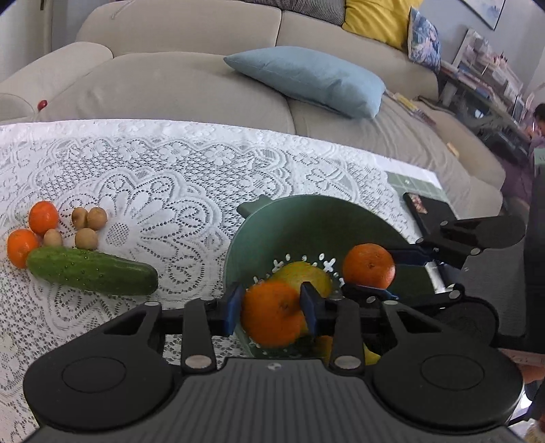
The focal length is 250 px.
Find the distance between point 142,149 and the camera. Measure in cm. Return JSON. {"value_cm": 36.5}
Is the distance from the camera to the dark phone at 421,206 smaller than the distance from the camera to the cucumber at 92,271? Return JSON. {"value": false}
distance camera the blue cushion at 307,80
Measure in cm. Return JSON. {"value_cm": 58.3}
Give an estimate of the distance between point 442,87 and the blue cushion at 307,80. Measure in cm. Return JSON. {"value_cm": 120.2}
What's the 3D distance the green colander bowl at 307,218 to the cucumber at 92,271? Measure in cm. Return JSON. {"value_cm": 21.6}
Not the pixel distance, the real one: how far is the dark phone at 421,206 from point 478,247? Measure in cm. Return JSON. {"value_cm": 33.2}
